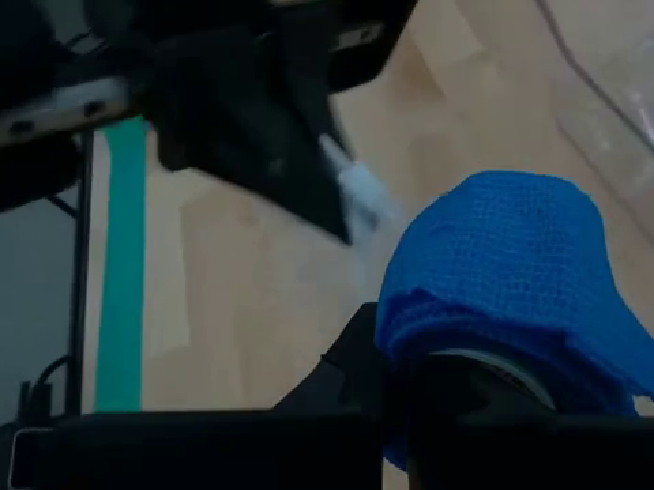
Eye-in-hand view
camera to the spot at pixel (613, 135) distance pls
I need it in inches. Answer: 10.9 inches
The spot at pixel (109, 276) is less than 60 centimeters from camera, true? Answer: Yes
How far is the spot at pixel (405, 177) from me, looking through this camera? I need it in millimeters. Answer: 331 millimeters
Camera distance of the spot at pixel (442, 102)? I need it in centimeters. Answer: 34.2 centimeters
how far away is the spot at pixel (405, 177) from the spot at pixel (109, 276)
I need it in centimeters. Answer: 29.0 centimeters
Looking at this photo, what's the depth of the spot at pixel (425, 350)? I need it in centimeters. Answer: 7.7 centimeters
